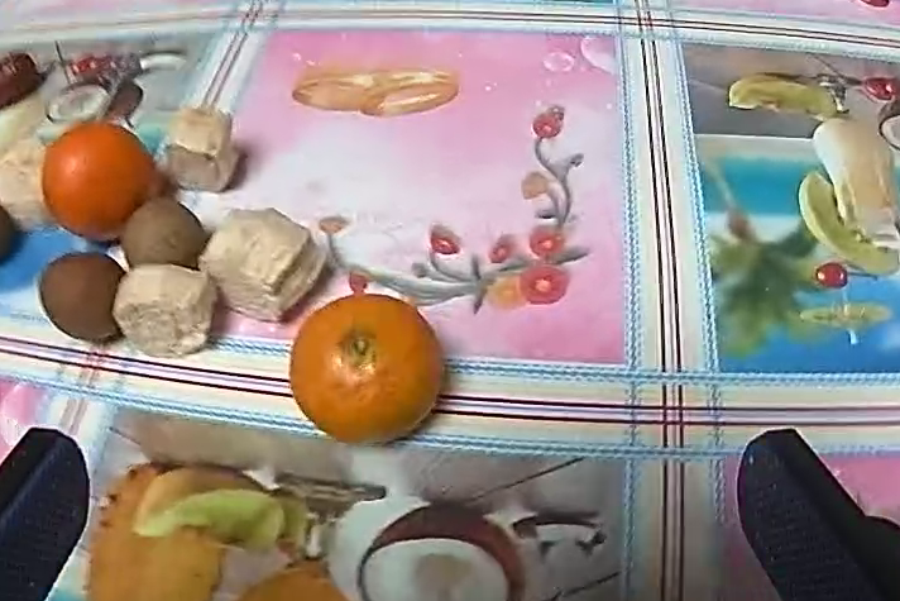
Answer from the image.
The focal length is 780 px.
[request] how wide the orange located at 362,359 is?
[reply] 3.1 centimeters.
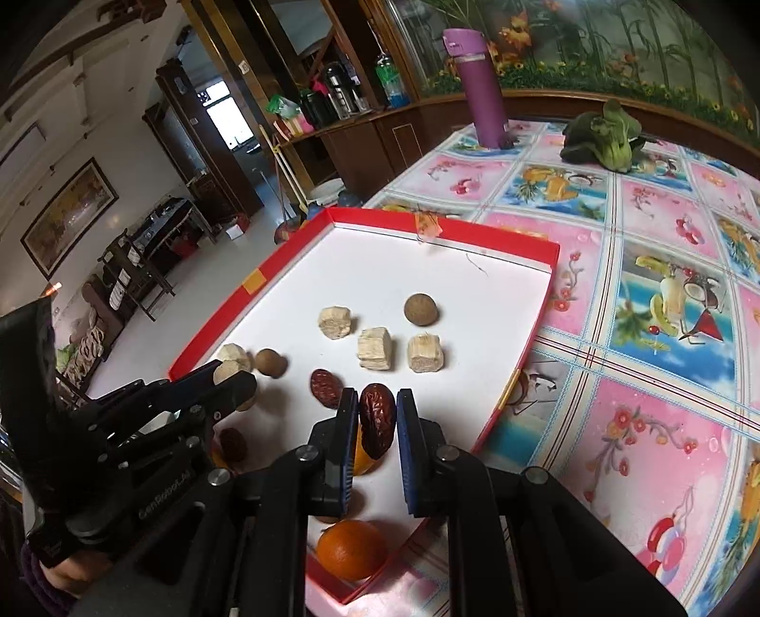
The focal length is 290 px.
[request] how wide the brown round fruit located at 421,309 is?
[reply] 2.3 centimeters.
